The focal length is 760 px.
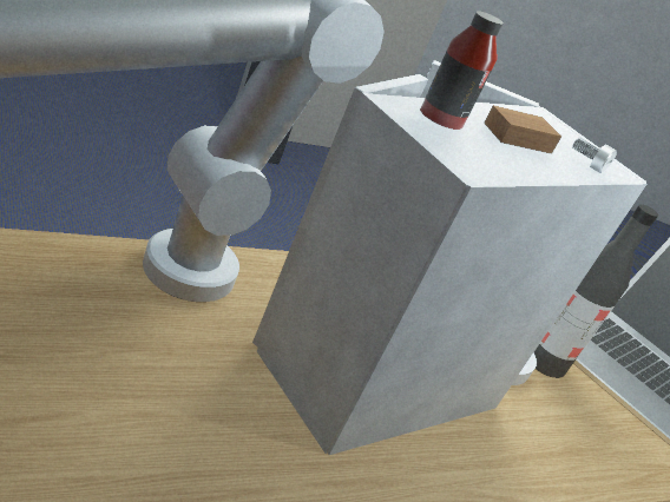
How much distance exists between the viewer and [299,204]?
2721 mm

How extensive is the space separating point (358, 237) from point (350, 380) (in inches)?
6.46

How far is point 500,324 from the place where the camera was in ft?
3.094

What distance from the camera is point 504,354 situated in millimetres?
1005

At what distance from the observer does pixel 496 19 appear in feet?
2.606

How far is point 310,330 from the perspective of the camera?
925mm

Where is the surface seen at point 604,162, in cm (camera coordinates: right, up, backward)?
(30.0, 9.9, -86.7)

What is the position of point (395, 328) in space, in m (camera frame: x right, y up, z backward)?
(0.064, -0.082, -0.813)

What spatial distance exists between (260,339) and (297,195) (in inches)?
70.25

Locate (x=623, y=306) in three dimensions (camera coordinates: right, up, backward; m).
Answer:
(0.530, -0.103, -1.432)

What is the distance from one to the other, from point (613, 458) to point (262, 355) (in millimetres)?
531

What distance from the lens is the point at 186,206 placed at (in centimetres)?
101.8

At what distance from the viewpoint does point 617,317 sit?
4.698 feet

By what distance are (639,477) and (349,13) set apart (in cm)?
75.7

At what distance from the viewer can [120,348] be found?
0.936m

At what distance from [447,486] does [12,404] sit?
521 mm

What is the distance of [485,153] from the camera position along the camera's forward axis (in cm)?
80.7
